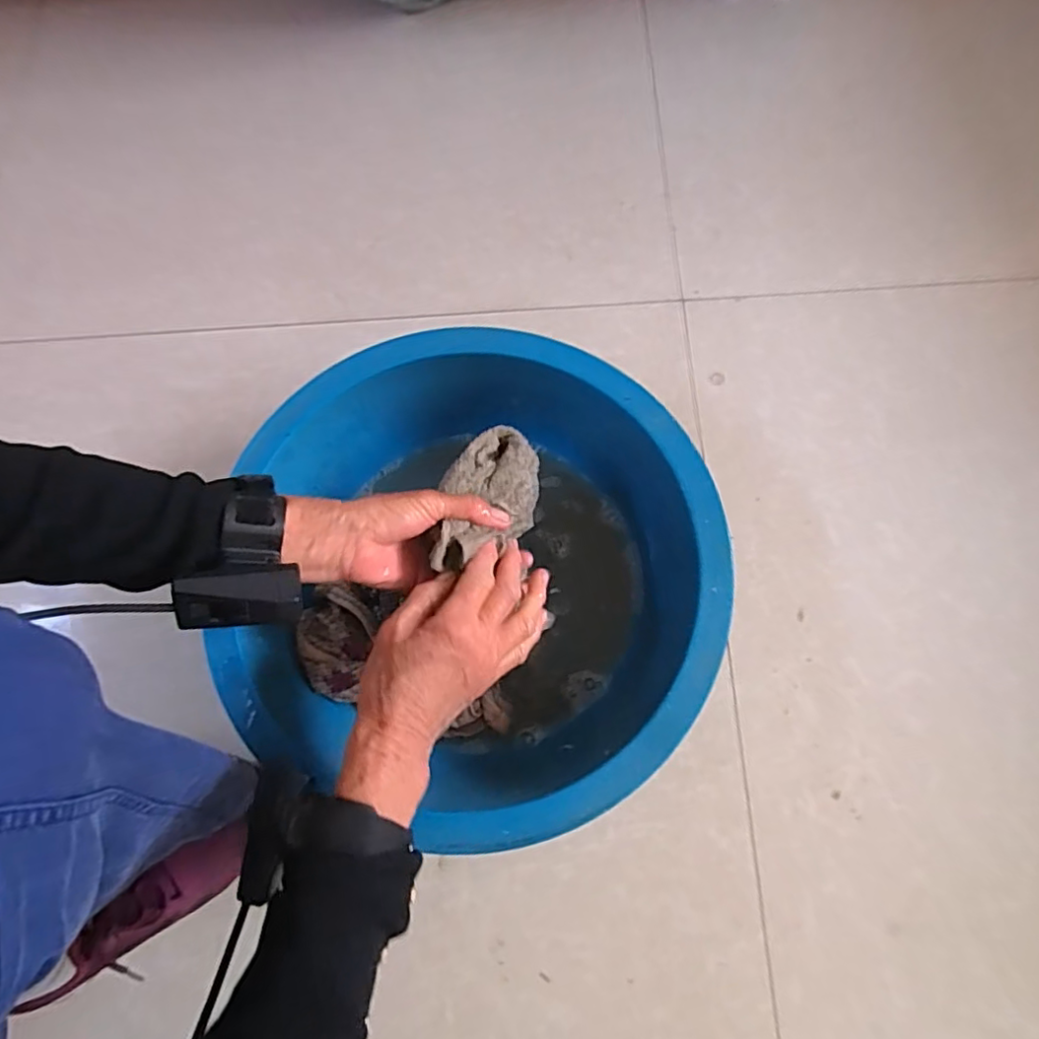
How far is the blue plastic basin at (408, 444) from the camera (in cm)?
50.4
